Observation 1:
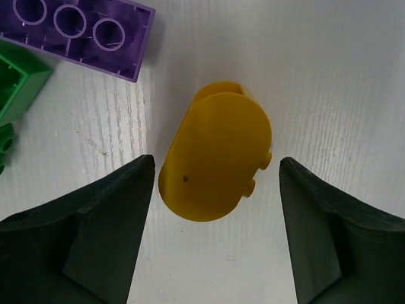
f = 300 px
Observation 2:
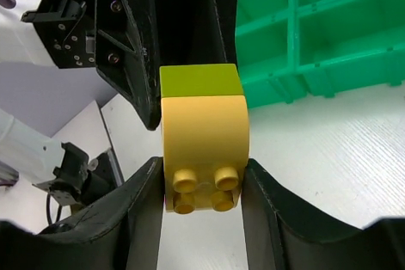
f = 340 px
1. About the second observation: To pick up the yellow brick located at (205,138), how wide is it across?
approx. 1.2in
